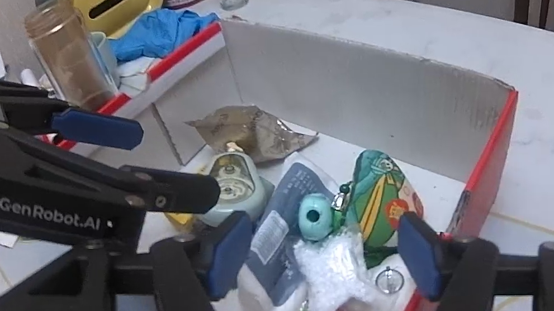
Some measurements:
Before I pick it up, is the teal bead wider than 10 millimetres? Format: JSON
Answer:
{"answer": true}
The teal bead — depth, in mm? Format: JSON
Answer:
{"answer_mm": 257}
